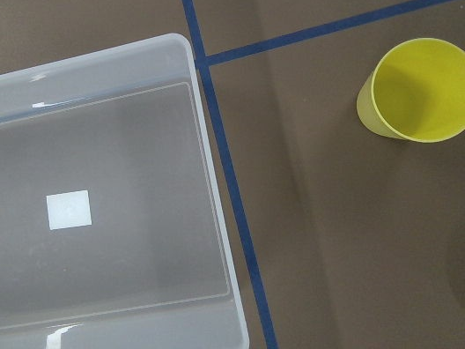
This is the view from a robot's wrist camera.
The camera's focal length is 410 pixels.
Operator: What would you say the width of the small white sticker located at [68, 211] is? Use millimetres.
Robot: 44 mm
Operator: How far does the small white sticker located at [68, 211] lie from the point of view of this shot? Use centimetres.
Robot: 41.3 cm
